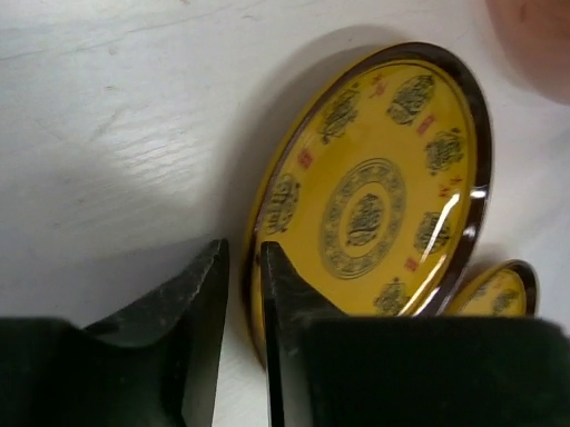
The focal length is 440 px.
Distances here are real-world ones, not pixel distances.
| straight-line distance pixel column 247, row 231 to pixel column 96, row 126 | 6.2 centimetres |
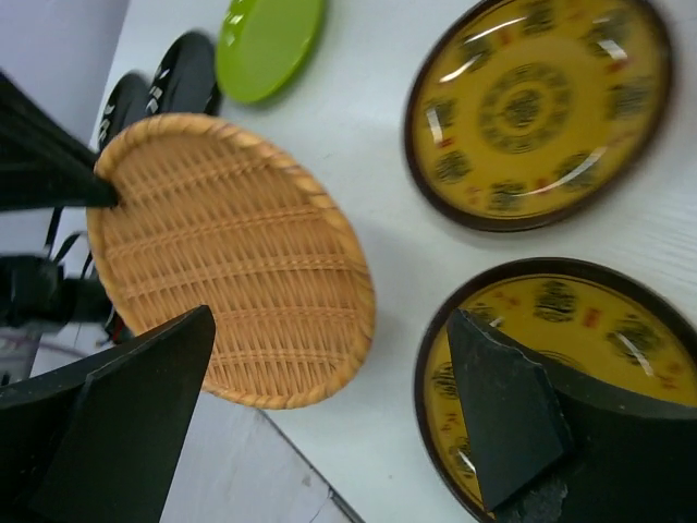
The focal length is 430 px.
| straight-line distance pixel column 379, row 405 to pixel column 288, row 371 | 8.5 centimetres |
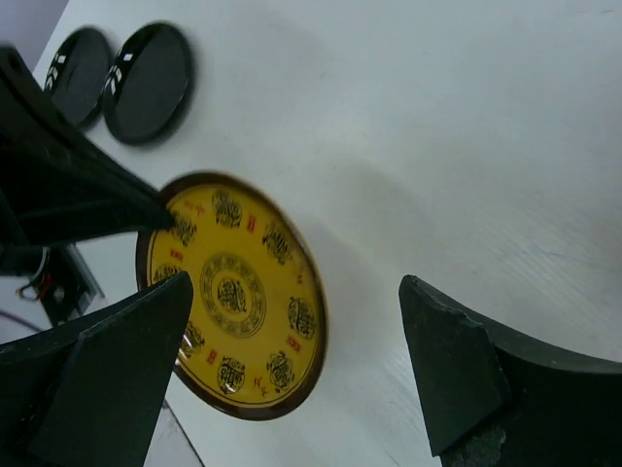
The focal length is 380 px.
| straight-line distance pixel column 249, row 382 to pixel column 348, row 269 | 12.1 centimetres |
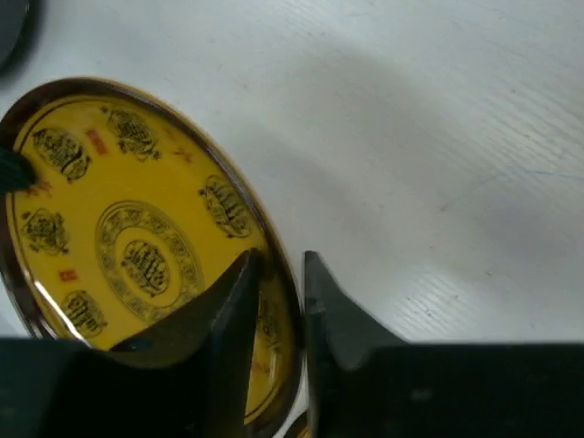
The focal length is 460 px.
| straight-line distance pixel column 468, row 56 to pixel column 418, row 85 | 2.8 centimetres |
